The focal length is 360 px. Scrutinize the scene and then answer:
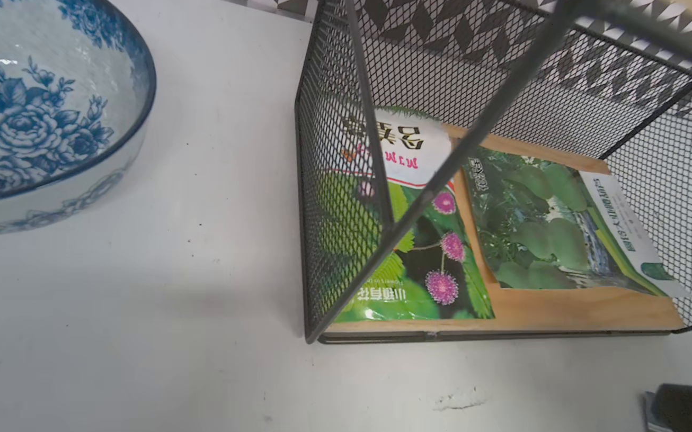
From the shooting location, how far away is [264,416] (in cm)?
15.1

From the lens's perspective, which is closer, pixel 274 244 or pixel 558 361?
pixel 274 244

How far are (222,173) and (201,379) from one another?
0.106 meters

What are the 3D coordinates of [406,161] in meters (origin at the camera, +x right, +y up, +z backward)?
(0.042, 0.035, -0.257)

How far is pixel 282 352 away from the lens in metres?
0.167

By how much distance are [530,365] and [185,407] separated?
0.660 ft

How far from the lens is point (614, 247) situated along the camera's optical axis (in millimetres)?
292

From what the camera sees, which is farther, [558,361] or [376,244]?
[558,361]

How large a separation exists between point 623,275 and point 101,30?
0.360m

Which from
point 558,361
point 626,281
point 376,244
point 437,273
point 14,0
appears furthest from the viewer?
point 626,281

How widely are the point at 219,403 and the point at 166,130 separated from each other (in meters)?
0.144

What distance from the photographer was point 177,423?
137 mm

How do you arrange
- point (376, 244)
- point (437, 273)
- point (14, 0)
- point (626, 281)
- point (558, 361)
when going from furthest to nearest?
1. point (626, 281)
2. point (558, 361)
3. point (437, 273)
4. point (14, 0)
5. point (376, 244)

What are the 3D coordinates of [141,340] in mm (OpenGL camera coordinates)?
(-89, -51, -146)

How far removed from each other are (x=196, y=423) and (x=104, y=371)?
4.2 centimetres

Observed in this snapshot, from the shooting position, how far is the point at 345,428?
0.162 metres

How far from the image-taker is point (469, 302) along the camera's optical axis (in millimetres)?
211

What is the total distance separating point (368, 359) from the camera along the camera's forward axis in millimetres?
183

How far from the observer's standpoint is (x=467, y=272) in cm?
22.2

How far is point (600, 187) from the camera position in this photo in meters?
0.327

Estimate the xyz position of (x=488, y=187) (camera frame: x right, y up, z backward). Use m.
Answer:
(0.103, 0.019, -0.268)

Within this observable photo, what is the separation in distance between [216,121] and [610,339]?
1.017 ft

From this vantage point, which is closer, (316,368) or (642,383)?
(316,368)
